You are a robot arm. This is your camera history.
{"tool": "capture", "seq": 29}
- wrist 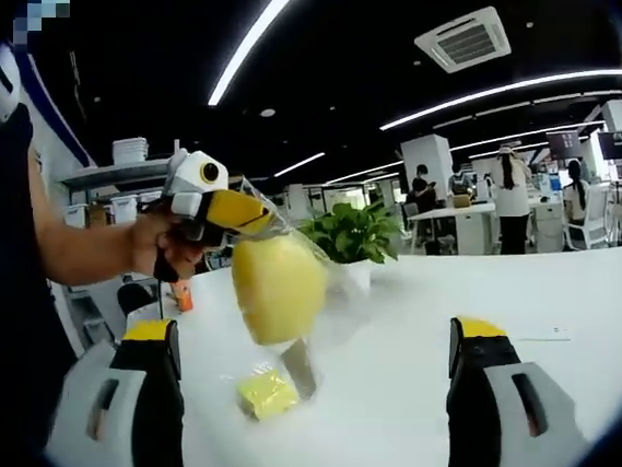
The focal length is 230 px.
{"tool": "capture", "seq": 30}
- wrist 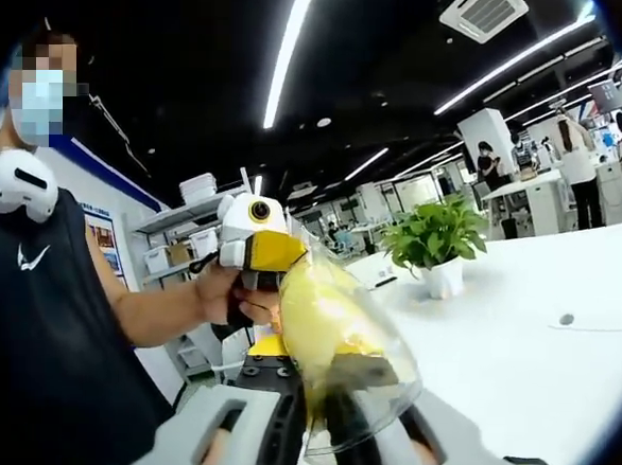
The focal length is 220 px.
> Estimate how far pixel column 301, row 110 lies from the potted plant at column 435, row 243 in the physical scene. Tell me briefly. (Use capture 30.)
They're about 2.892 meters apart.
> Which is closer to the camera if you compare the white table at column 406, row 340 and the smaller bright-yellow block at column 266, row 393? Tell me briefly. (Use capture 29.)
The smaller bright-yellow block sits closer.
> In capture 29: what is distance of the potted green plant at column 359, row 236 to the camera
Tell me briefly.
The depth is 0.710 meters.
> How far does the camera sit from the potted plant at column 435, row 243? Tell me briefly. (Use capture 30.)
Its depth is about 0.546 meters.
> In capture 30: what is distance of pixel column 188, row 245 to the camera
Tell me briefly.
Depth: 2.041 meters.
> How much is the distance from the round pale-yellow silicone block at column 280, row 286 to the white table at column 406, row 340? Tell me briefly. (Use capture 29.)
They're about 0.439 meters apart.
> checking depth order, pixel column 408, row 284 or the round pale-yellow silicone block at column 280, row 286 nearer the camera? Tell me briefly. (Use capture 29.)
That would be the round pale-yellow silicone block at column 280, row 286.
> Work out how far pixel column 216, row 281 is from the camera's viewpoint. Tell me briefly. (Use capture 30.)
The camera is 0.230 meters from pixel column 216, row 281.
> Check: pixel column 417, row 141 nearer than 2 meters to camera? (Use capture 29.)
no
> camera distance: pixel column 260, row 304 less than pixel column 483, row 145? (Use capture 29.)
yes
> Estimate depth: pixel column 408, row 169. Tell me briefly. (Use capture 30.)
Estimated at 5.274 meters.
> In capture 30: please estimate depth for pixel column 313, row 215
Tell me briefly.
That's 5.997 meters.
